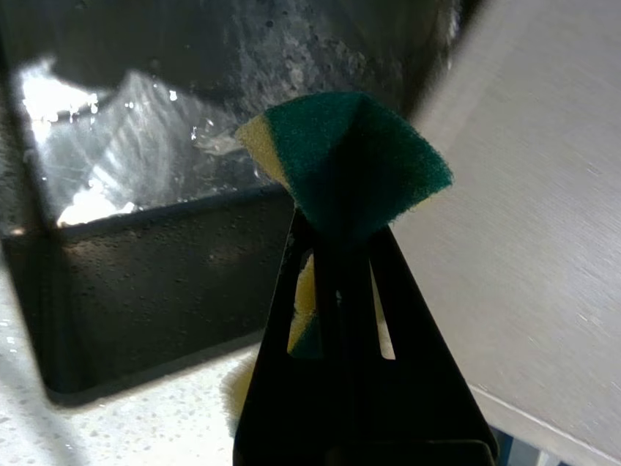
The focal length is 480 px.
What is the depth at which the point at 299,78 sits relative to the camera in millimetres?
489

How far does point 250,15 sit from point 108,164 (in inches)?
7.54

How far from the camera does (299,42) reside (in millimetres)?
477

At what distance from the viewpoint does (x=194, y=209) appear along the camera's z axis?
1.532ft

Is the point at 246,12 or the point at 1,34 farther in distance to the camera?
the point at 246,12

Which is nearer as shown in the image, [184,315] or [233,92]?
[184,315]

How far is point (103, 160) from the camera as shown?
1.372 ft

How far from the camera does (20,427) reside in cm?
22.5

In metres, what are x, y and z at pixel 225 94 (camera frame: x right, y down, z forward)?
(-0.082, -0.133, 0.456)

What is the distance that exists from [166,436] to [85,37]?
1.050 feet

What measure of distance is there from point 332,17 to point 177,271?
11.93 inches

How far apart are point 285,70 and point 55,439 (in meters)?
0.377

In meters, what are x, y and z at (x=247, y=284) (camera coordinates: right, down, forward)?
(-0.048, 0.040, 0.365)

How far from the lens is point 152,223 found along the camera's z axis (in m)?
0.443

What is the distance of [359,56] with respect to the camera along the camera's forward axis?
1.693 ft

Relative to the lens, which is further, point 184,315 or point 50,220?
point 50,220

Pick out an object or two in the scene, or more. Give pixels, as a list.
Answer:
- board (594,219)
- sponge (349,160)

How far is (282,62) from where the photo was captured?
18.70 inches
